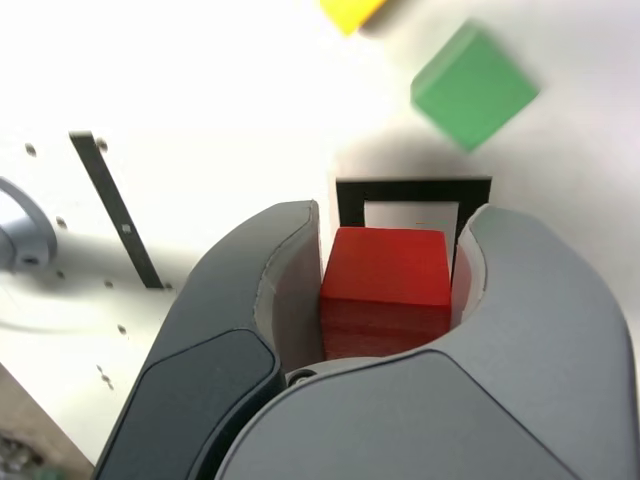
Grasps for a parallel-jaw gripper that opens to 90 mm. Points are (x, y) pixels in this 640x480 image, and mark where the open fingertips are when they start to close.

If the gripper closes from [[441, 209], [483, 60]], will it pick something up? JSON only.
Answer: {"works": false, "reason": "finger_hits_object"}

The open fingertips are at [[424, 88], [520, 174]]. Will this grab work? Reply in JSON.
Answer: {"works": false, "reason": "finger_hits_object"}

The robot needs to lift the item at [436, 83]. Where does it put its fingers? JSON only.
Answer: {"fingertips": [[409, 31], [518, 125]]}

